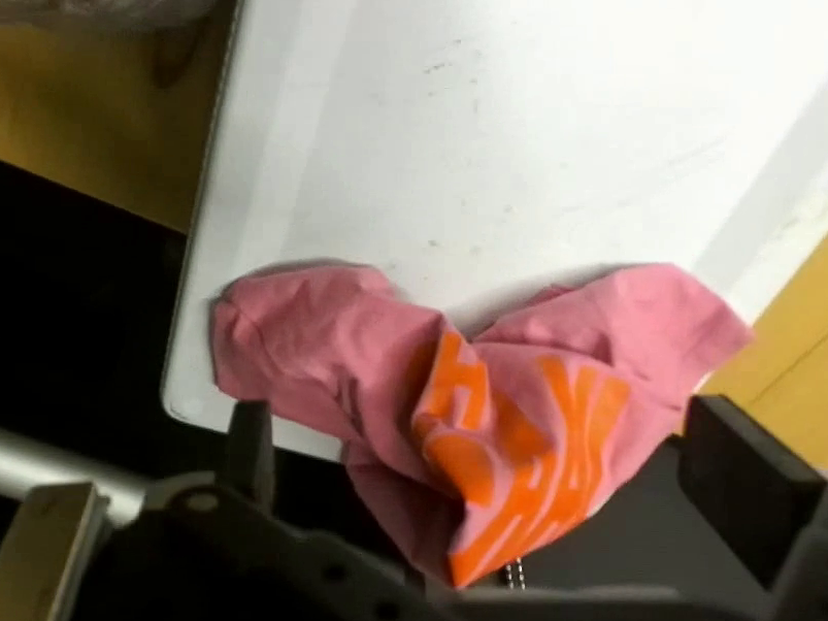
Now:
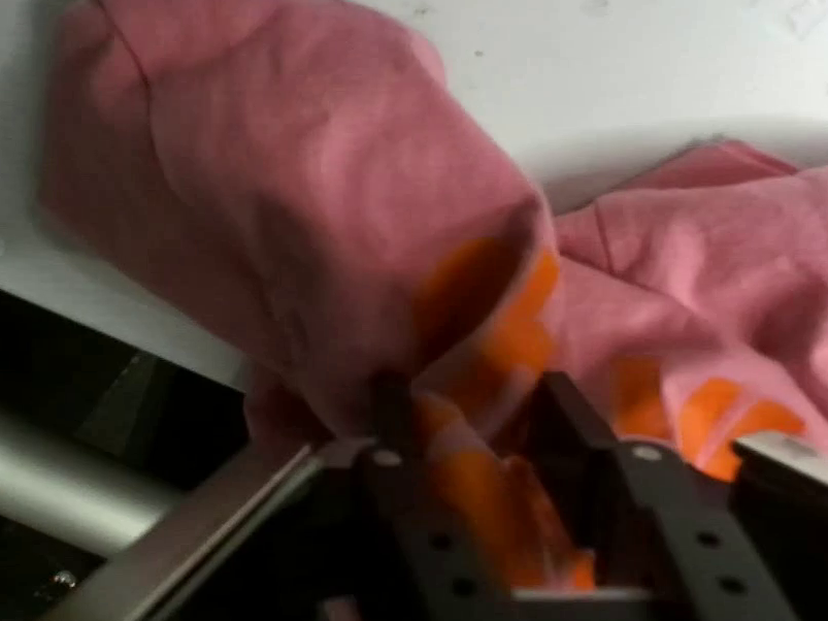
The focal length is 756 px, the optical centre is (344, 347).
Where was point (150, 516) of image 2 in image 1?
hidden
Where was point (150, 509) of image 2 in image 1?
hidden
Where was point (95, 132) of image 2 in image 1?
[254, 353]
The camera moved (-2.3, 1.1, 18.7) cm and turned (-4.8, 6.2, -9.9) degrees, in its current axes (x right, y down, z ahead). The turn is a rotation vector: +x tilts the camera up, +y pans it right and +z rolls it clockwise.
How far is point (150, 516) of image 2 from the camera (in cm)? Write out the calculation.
Match in image 1: hidden, so can't triangulate
Depth: about 30.1 cm
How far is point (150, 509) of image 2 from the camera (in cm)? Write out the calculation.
Match in image 1: hidden, so can't triangulate
Depth: about 30.2 cm
